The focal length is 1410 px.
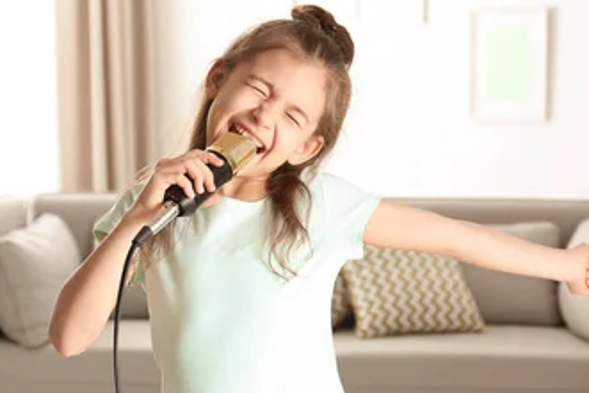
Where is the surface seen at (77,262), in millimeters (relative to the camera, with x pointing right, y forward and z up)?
(-649, 4231, -197)

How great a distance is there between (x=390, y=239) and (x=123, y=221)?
0.30m

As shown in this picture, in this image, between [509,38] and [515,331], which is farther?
[509,38]

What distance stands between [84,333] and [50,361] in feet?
8.02

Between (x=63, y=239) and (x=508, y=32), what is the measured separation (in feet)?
7.15

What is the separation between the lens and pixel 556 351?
375 centimetres

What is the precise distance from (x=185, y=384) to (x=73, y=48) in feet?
14.8

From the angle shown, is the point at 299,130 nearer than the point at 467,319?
Yes

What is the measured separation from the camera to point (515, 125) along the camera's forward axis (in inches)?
219

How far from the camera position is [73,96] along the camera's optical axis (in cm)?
574

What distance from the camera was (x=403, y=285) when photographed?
158 inches

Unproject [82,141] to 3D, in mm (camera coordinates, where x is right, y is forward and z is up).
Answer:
(-864, 5800, 224)

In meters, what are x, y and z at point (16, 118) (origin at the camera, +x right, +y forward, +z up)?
(-1.10, 5.63, 0.31)

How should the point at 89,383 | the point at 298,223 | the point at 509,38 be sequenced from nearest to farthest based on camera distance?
the point at 298,223
the point at 89,383
the point at 509,38

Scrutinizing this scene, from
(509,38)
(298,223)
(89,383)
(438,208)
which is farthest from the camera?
(509,38)

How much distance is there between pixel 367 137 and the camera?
573 centimetres

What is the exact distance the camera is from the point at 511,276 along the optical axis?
4.28m

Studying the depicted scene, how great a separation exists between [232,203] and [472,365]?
7.84 feet

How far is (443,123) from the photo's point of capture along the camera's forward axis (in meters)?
5.64

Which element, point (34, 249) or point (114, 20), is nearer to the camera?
point (34, 249)

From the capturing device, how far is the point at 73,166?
18.9ft

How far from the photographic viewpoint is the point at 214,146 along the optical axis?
51.0 inches

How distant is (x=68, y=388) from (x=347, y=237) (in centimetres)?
242
